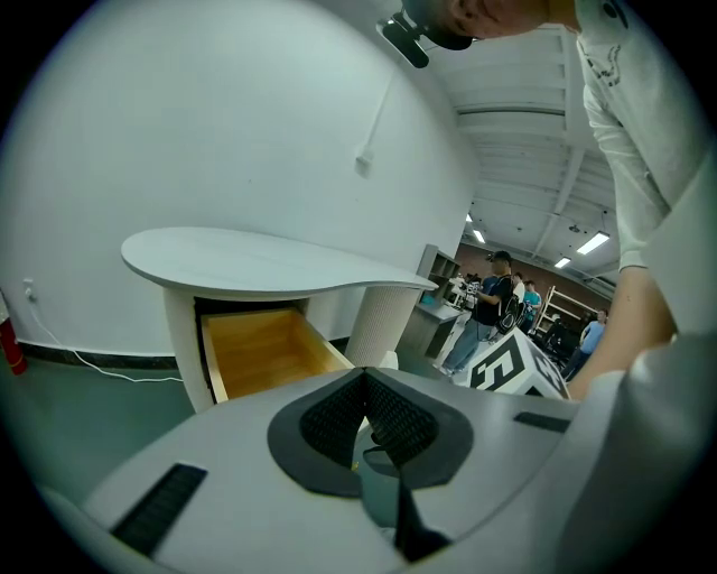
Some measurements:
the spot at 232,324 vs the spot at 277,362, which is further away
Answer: the spot at 277,362
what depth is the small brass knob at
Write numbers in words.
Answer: not found
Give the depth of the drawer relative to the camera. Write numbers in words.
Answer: thirty-seven centimetres
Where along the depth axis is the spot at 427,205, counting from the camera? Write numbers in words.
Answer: one hundred forty centimetres
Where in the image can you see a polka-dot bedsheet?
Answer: not in this picture
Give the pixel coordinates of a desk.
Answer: 259,264
